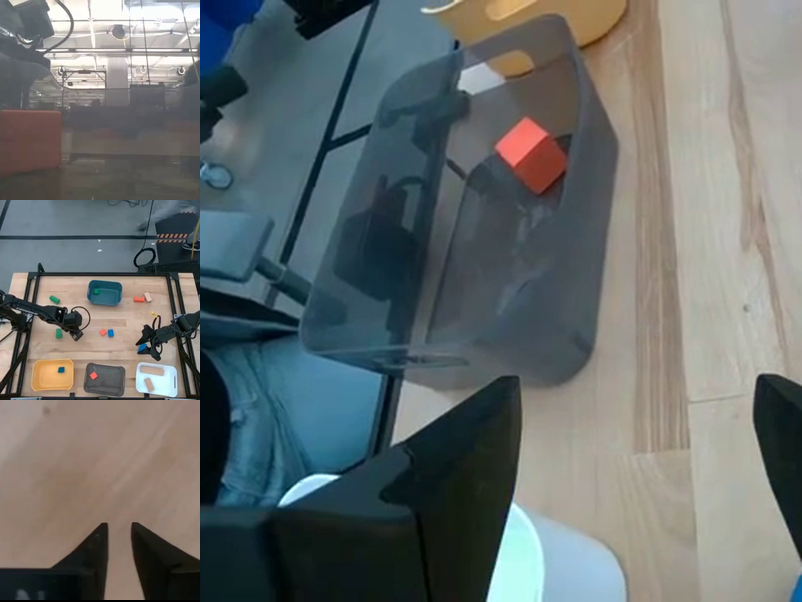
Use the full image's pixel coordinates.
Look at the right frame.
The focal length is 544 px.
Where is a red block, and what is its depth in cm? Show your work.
Pixel: (533, 154)
Edges: (515, 174), (551, 137)
Apparent size = √((551 - 515)² + (174 - 137)²) = 52 px
True size ≈ 3.1 cm
Distance from the camera = focal length × true size / apparent size = 544 × 3.1 / 52 = 32.4 cm
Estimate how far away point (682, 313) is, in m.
0.270
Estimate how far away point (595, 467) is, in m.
0.256
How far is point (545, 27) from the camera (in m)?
0.295
